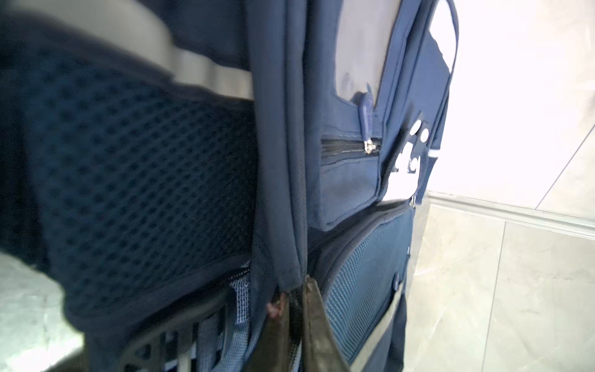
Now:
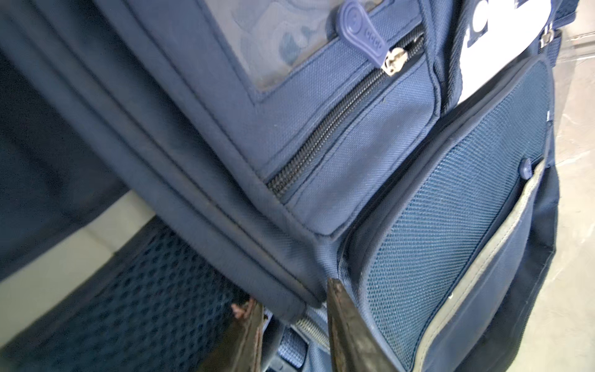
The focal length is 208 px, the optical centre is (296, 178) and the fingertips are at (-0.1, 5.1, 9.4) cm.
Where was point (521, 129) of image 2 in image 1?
[398, 249]
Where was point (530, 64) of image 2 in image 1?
[407, 208]
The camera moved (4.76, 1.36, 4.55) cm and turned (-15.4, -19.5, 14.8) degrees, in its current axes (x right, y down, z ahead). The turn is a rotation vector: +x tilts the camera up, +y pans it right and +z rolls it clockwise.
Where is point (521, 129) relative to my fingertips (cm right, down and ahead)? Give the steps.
Same point in image 1: (398, 249)
Lens distortion: small, but non-square pixels can throw off triangulation
Depth ~ 16.6 cm
Right of the camera ~ 18.0 cm
Down from the camera ~ -3.6 cm
From the fingertips = (right, down, depth) - fingertips = (18.0, -3.6, 16.6) - (-0.1, 5.1, 9.4) = (18.1, -8.7, 7.2) cm
Between the fingers? no
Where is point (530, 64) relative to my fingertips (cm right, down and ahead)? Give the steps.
Same point in image 1: (407, 208)
Lens distortion: small, but non-square pixels can throw off triangulation
Depth ~ 15.2 cm
Right of the camera ~ 17.1 cm
Down from the camera ~ -7.8 cm
From the fingertips = (right, down, depth) - fingertips = (17.1, -7.8, 15.2) - (-0.1, 5.1, 9.4) = (17.2, -12.9, 5.8) cm
Between the fingers? no
